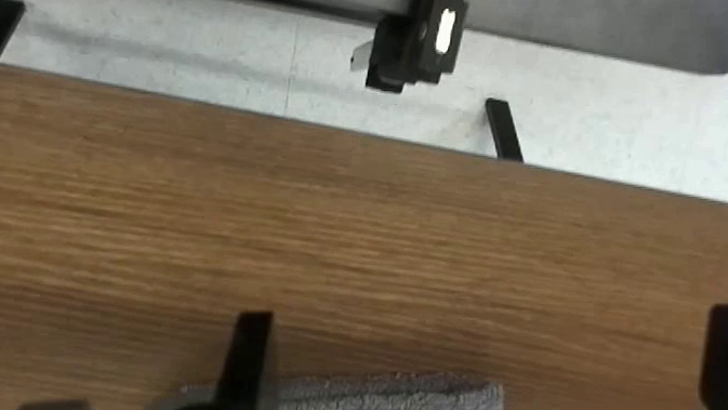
The actual distance between the point at column 625, row 22 and the point at column 115, row 242 is close to 28.7 cm.
A string stretched from the point at column 538, row 239 to the point at column 319, row 43 would measure 69.7 cm.
Between the point at column 115, row 242 and the point at column 627, row 107, the one that comes first in depth is the point at column 115, row 242.
